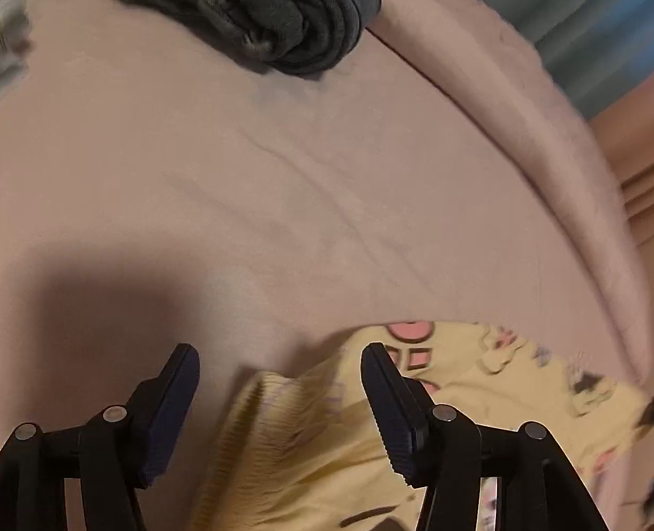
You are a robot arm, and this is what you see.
depth check: point (x=271, y=237) vs point (x=285, y=439), which is farther
=> Point (x=271, y=237).
depth check: point (x=82, y=253) vs point (x=202, y=170), which is farther
=> Point (x=202, y=170).
depth check: point (x=283, y=371) vs point (x=280, y=32), which is farther
=> Point (x=280, y=32).
